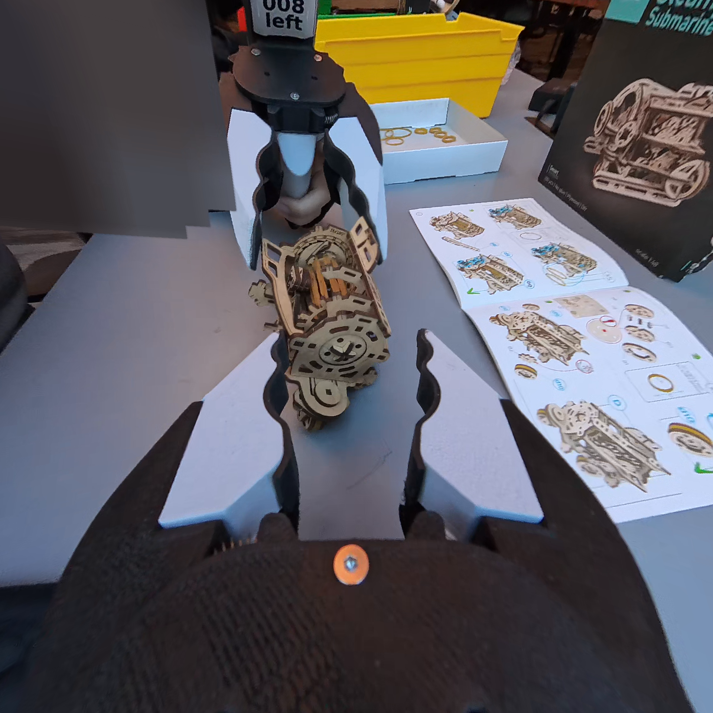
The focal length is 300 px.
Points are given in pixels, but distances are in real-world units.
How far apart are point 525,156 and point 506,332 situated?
0.340 metres

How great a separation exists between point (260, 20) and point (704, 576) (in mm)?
375

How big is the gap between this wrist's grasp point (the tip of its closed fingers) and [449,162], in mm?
319

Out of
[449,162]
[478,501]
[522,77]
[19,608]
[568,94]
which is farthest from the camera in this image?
[522,77]

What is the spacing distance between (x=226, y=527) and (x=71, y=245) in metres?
2.184

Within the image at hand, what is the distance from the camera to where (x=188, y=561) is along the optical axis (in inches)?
2.14

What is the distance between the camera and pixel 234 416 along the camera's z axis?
3.35 inches

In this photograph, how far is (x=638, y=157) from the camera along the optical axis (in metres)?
0.250

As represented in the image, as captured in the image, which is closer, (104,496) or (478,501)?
(478,501)

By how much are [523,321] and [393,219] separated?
17.5cm

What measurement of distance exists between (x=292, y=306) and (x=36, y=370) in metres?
0.202

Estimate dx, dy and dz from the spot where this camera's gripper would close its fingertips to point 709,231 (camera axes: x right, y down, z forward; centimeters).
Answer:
(25.5, -7.6, 6.2)

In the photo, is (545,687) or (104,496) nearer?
(545,687)

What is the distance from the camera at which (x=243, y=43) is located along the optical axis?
2.242 ft

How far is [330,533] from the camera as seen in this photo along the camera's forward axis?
146 millimetres

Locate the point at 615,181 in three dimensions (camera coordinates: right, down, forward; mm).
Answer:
(235, -158, 271)

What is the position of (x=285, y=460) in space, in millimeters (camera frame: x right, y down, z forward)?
(-17, 25, 73)

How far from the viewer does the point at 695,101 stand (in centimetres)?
20.8

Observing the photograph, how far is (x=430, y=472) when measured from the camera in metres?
0.070

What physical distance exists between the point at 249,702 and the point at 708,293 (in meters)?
0.368

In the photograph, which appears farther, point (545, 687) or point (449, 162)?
point (449, 162)

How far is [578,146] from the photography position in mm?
302

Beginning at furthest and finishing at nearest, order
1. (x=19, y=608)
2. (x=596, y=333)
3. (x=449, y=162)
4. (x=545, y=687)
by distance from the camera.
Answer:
(x=449, y=162), (x=596, y=333), (x=19, y=608), (x=545, y=687)

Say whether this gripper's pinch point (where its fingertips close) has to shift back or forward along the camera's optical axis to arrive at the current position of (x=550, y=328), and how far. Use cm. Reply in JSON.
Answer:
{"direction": "forward", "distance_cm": 6.0}

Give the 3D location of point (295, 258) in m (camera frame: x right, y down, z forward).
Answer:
(-0.036, -0.058, 0.177)

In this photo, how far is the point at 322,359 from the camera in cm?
14.6

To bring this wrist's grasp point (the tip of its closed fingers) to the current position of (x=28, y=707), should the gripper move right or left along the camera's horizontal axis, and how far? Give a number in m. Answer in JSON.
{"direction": "left", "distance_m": 0.042}
